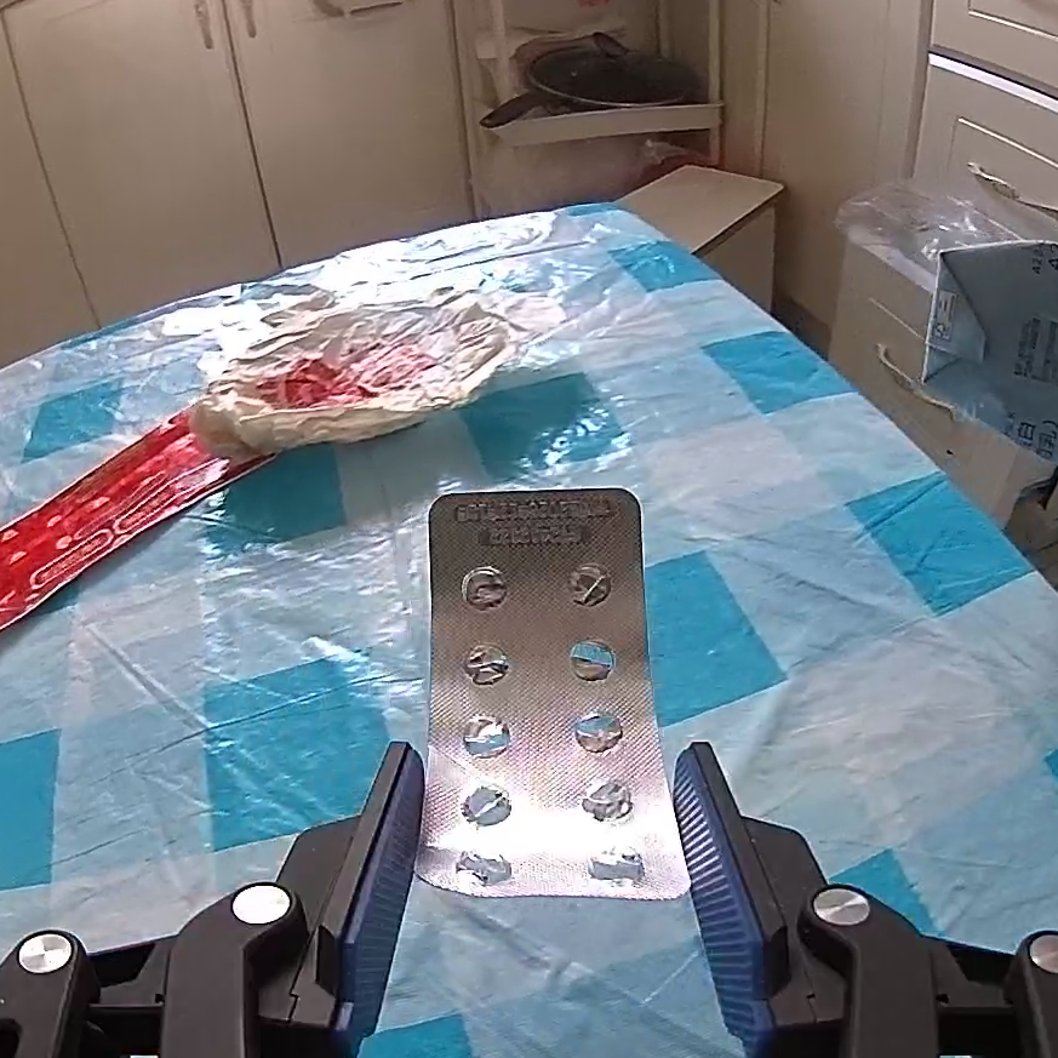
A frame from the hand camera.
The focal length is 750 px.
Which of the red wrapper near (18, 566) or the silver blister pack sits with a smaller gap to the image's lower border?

The silver blister pack.

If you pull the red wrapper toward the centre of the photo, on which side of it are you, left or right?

Right.

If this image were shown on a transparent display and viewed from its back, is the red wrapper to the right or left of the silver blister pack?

Right.

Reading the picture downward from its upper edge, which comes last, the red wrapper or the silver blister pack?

The silver blister pack.

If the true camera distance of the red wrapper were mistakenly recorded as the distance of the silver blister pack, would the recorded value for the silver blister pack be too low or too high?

Too high.

